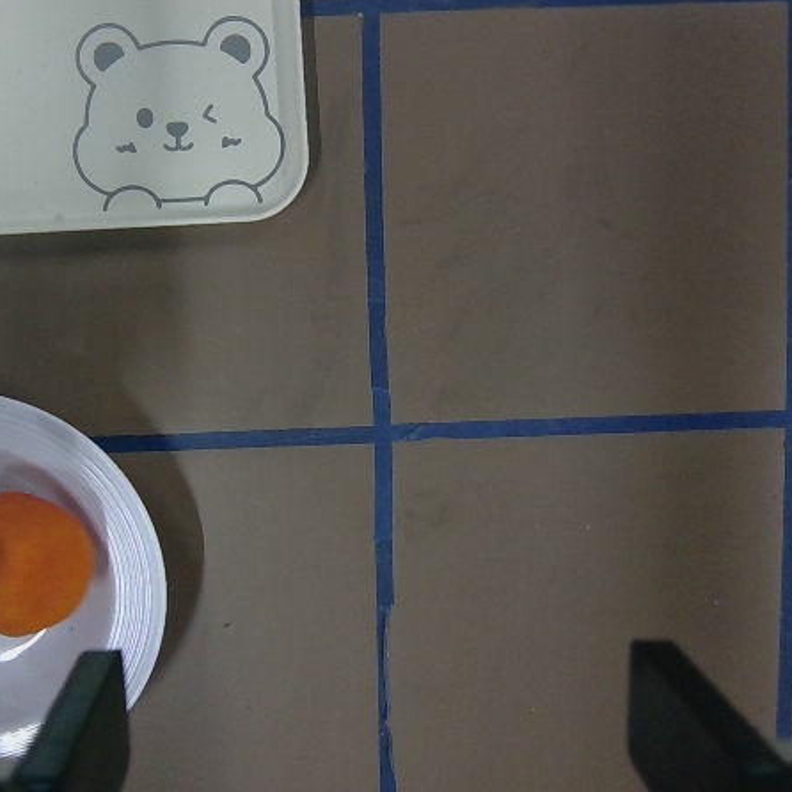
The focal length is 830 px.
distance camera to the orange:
43.8 centimeters
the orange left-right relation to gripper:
left
